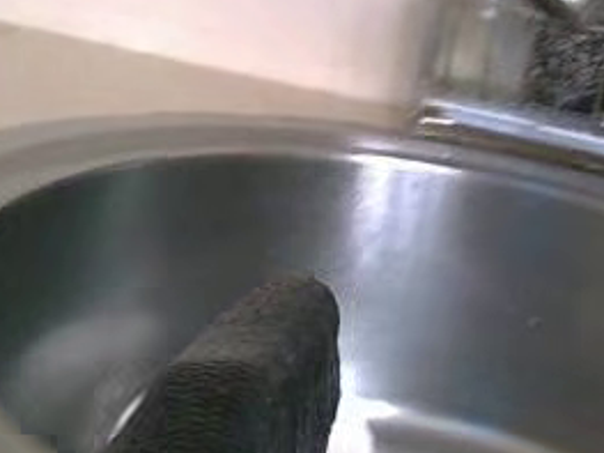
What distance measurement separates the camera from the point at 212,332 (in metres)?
0.087

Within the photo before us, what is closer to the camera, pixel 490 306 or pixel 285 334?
pixel 285 334

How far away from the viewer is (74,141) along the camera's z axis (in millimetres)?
457

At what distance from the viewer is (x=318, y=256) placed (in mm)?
523

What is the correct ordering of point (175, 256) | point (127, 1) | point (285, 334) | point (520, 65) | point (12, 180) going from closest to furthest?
point (285, 334)
point (12, 180)
point (175, 256)
point (520, 65)
point (127, 1)

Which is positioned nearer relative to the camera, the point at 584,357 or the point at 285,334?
the point at 285,334

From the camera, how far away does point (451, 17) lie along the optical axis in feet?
1.889

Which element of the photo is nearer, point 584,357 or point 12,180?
point 12,180

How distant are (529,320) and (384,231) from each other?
98mm

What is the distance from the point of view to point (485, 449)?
1.768 ft

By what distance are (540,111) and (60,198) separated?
0.924 ft

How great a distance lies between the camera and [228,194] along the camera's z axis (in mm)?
498

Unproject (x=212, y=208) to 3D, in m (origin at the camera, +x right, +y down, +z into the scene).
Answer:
(-0.044, -0.009, 0.493)

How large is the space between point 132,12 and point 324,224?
0.256 meters

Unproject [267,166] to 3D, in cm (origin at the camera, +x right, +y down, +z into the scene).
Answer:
(-1.7, -3.2, 51.0)

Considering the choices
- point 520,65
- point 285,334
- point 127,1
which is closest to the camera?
point 285,334

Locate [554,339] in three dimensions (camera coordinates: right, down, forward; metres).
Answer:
(0.145, 0.065, 0.520)

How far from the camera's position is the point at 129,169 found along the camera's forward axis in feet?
1.496

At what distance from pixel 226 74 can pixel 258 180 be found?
17.9cm

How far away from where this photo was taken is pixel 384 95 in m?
0.641

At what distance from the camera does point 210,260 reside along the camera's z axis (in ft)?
1.627

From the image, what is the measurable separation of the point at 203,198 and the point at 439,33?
19.8 centimetres

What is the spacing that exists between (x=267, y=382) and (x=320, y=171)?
1.476 ft
